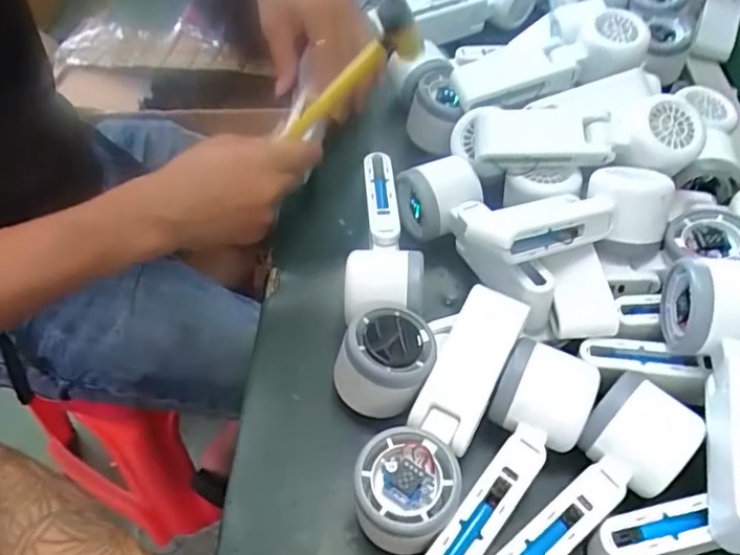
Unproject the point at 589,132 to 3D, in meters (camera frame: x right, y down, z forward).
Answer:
(0.171, -0.113, 0.474)

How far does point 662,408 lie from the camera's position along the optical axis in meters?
0.36

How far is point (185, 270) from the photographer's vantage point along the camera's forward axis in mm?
738

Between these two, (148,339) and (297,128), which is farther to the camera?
(148,339)

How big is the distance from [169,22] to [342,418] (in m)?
1.02

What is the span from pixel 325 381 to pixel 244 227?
0.14 meters

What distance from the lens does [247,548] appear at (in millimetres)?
366

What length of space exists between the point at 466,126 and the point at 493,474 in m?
0.29

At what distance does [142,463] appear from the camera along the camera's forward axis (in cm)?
83.8

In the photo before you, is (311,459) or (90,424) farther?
(90,424)

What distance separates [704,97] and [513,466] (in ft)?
1.26

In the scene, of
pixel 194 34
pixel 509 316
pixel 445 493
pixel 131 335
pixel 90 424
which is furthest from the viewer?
pixel 194 34

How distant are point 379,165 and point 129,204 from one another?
201 millimetres

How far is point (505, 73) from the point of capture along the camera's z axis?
587 millimetres

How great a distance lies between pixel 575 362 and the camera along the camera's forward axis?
0.38 metres

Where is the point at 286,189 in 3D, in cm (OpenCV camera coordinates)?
(-6.4, -6.8, 46.9)

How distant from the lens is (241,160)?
17.86 inches

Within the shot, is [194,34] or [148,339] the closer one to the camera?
[148,339]

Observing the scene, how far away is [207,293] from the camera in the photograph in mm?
704

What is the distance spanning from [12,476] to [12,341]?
37.7cm

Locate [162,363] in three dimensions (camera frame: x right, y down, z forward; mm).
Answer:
(-217, 91, 638)

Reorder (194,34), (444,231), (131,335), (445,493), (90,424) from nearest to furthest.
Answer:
(445,493) → (444,231) → (131,335) → (90,424) → (194,34)

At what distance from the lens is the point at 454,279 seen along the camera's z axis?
481 mm
